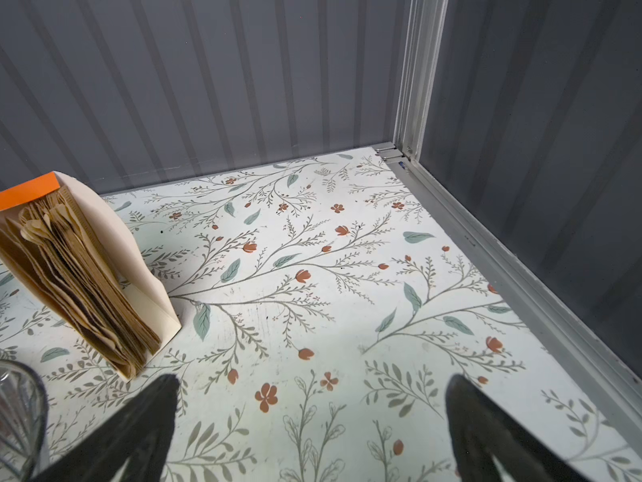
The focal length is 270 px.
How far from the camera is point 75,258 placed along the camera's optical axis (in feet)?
0.607

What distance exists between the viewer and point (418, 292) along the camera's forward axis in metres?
0.248

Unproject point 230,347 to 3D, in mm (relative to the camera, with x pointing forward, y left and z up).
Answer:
(220, 74, -81)

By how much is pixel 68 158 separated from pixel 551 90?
605mm

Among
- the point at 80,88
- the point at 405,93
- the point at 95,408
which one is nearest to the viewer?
the point at 95,408

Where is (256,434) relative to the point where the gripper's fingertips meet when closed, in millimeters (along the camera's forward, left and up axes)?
(84, 38, -70)

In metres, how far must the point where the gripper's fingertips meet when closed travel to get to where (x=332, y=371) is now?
0.118

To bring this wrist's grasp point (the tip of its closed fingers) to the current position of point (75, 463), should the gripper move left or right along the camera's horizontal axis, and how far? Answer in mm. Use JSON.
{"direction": "left", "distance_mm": 48}

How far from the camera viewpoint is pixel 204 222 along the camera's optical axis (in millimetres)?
336

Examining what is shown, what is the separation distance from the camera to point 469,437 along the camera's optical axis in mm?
86

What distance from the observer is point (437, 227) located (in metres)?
0.306

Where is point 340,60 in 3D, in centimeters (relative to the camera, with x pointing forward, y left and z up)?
(39.9, -2.9, 25.3)

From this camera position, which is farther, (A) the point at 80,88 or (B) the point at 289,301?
(A) the point at 80,88

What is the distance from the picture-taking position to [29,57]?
31.3 centimetres

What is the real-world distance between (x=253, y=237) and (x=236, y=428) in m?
0.179

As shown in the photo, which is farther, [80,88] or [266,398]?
[80,88]

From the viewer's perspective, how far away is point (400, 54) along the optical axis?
0.413 metres

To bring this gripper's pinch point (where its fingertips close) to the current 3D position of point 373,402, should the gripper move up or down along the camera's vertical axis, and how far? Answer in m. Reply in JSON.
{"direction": "down", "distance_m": 0.055}

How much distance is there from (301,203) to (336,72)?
0.207 m

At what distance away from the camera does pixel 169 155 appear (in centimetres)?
42.5

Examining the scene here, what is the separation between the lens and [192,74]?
36.5 centimetres

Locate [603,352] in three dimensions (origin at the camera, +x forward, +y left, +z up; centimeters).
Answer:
(22.9, -22.9, -8.4)

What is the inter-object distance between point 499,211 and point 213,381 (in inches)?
13.53

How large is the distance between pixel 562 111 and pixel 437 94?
19.4cm

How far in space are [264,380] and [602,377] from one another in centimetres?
25.4

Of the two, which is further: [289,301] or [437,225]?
[437,225]

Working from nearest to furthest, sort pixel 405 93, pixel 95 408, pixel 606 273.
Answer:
pixel 95 408 → pixel 606 273 → pixel 405 93
